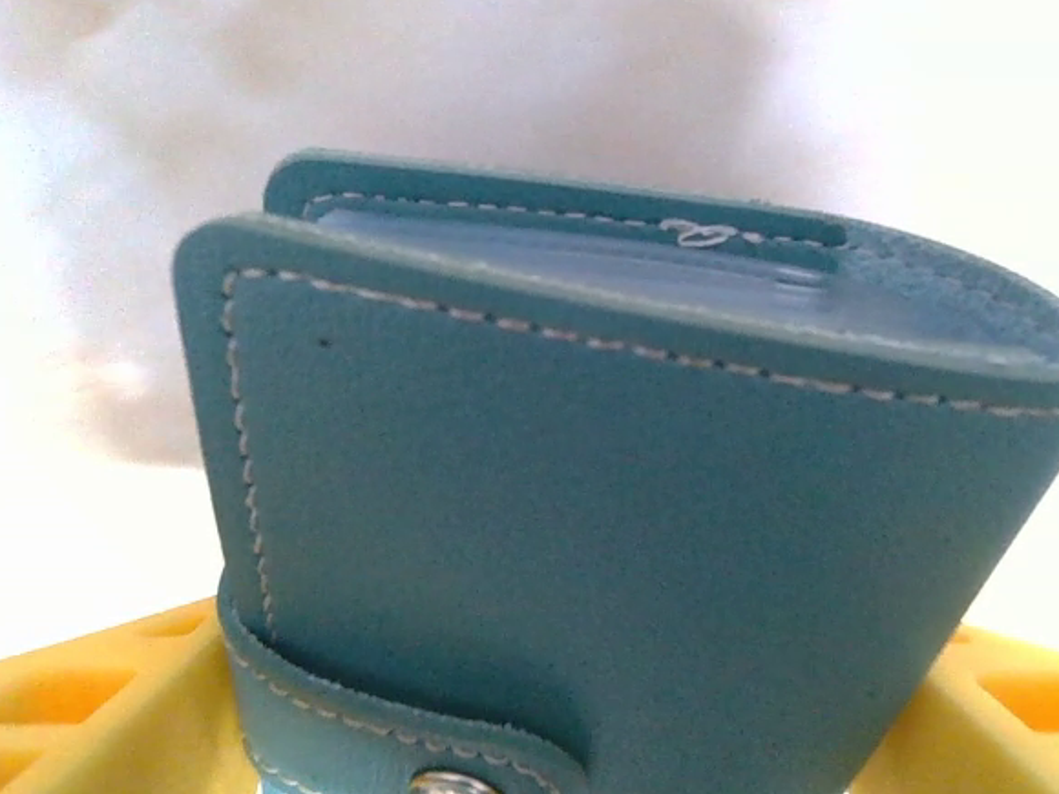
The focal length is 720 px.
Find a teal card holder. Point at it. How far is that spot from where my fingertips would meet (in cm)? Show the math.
Where the fingertips would meet: pixel (554, 631), depth ~ 9.4 cm
Teal card holder: pixel (634, 528), depth ~ 5.1 cm
Forward = object depth - fingertip depth = 5.1 - 9.4 = -4.3 cm
Right of the fingertips ~ 0.5 cm
Down from the fingertips ~ -2.3 cm
Total distance = sqrt(forward**2 + right**2 + down**2) = sqrt((-4.3)**2 + 0.5**2 + (-2.3)**2) = 4.9 cm
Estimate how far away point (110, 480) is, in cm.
11.2
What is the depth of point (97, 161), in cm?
8.9
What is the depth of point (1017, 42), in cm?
8.3
